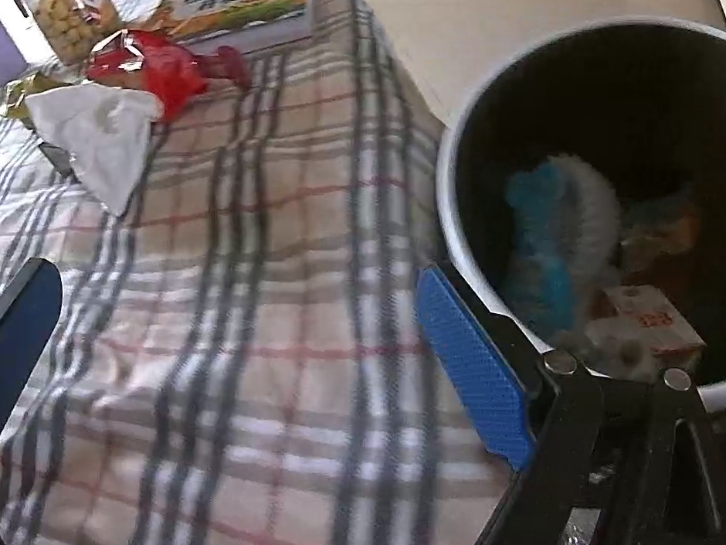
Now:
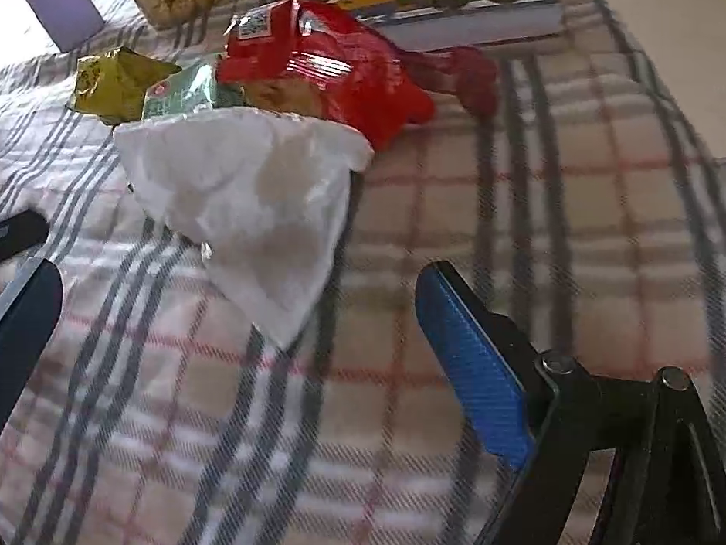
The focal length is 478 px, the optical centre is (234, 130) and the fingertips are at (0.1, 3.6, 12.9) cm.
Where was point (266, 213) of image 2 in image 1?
[99, 132]
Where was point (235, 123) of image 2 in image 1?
[84, 89]
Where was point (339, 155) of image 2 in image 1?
[142, 107]
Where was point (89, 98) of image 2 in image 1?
[15, 109]
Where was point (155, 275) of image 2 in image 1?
[53, 199]
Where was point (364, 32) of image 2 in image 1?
[172, 46]
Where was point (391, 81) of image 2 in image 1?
[183, 71]
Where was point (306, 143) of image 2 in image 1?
[121, 99]
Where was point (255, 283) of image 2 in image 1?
[98, 175]
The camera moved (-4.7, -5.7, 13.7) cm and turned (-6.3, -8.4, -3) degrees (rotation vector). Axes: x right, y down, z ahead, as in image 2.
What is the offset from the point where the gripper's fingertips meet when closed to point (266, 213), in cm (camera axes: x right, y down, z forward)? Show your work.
Match in image 1: (99, 132)
Lens distortion: small
Without the rotation = (99, 132) rotated by (6.3, 8.4, 3) degrees = (173, 75)
Disparity in y = 75 − 213 = -138 px
Pixels from centre = 75 − 130 = -55 px
Depth = (focal length × move down − pixels from centre × move ahead) ÷ disparity = (478 × (-5.7) − (-55) × 13.7) ÷ (-138) = (-2724.6 − (-753.5)) ÷ (-138) = -1971.1 ÷ (-138) = 14.3 cm
Right of the camera = (x − centre x) × depth ÷ focal length = (266 − 234) × 14.3 ÷ 478 = 1.0 cm
Down from the camera = (y − centre y) × depth ÷ focal length = (213 − 130) × 14.3 ÷ 478 = 2.5 cm
From the fingertips = (right, down, depth) − fingertips = (1.0, 2.5, 14.3) − (0.1, 3.6, 12.9) = (0.9, -1.1, 1.4) cm
Would the fingertips close on that exact spot? no
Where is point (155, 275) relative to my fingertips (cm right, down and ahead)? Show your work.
Match in image 1: (53, 199)
Lens distortion: small
Without the rotation = (53, 199) rotated by (6.3, 8.4, 3) degrees = (129, 137)
Disparity in y = 137 − 275 = -138 px
Pixels from centre = 137 − 130 = 7 px
Depth = (focal length × move down − pixels from centre × move ahead) ÷ disparity = (478 × (-5.7) − 7 × 13.7) ÷ (-138) = (-2724.6 − 95.9) ÷ (-138) = -2820.5 ÷ (-138) = 20.4 cm
Right of the camera ≈ -3.5 cm
Down from the camera ≈ 6.4 cm
From the fingertips = (right, down, depth) − fingertips = (-3.5, 6.4, 20.4) − (0.1, 3.6, 12.9) = (-3.6, 2.8, 7.5) cm
Would the fingertips close on that exact spot? no
